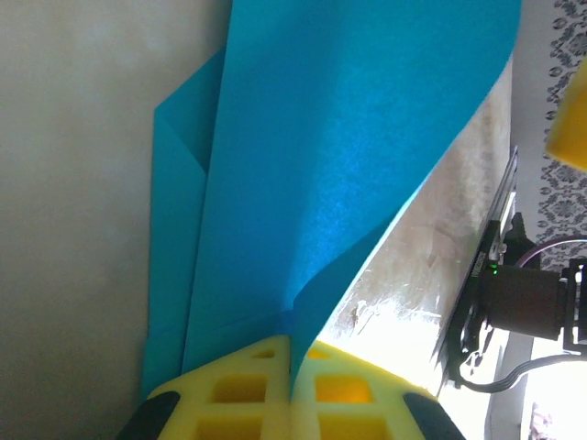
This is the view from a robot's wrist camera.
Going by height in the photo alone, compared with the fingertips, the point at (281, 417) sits lower.
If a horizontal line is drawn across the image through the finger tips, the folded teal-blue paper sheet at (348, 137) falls above it.
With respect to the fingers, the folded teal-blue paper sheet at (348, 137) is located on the right.
